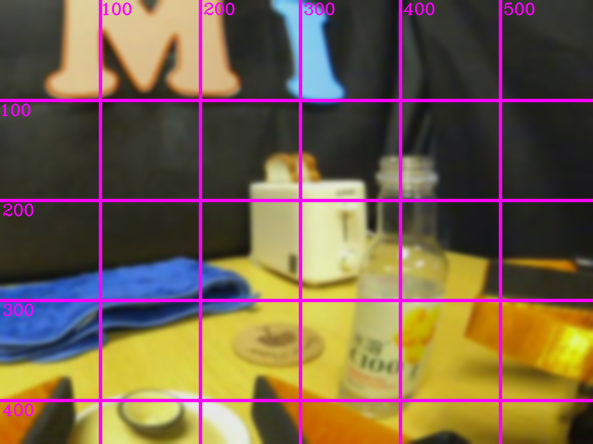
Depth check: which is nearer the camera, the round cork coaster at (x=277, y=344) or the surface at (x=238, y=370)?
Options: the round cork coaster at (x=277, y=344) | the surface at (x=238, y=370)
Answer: the surface at (x=238, y=370)
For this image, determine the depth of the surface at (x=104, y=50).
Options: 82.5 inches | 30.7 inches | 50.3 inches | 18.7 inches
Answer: 18.7 inches
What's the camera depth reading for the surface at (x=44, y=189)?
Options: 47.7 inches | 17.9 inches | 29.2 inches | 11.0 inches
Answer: 17.9 inches
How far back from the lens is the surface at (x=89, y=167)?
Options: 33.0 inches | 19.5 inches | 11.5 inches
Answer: 19.5 inches
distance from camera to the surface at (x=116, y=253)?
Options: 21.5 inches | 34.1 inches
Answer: 21.5 inches
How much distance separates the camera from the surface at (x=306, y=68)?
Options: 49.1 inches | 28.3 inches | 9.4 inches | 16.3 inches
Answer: 28.3 inches
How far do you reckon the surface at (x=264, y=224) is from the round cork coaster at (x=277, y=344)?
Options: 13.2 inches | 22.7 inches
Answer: 13.2 inches
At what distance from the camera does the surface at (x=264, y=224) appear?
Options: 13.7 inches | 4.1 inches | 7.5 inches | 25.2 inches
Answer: 25.2 inches
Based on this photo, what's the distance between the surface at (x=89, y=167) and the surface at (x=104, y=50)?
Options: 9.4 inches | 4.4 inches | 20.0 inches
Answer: 9.4 inches
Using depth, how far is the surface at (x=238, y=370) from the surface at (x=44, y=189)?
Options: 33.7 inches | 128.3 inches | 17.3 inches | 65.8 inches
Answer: 17.3 inches
